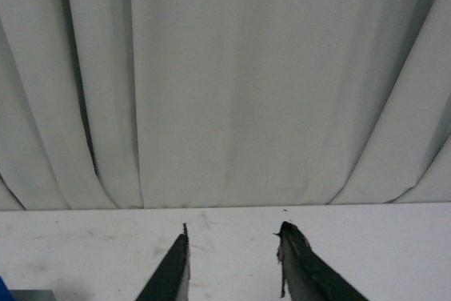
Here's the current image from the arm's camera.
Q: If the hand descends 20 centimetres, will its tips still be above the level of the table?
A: Yep
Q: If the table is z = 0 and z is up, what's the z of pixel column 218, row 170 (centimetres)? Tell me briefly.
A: Measured up from the table, pixel column 218, row 170 is at 9.9 centimetres.
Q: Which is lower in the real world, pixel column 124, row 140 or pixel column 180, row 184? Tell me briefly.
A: Of pixel column 124, row 140 and pixel column 180, row 184, pixel column 180, row 184 is lower.
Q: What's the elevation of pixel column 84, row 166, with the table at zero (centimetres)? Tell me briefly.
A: Relative to the table, the height of pixel column 84, row 166 is 12.2 centimetres.
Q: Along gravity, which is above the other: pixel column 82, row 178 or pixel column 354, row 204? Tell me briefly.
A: Of pixel column 82, row 178 and pixel column 354, row 204, pixel column 82, row 178 is higher.
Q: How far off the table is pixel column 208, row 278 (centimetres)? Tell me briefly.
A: Relative to the table, the height of pixel column 208, row 278 is 0.0 centimetres.
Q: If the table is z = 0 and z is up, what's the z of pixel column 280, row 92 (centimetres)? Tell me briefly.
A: Measured up from the table, pixel column 280, row 92 is at 23.4 centimetres.
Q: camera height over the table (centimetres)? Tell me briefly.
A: The camera is 38.8 centimetres above the table.
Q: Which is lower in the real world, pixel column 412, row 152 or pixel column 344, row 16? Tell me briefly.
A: Of pixel column 412, row 152 and pixel column 344, row 16, pixel column 412, row 152 is lower.
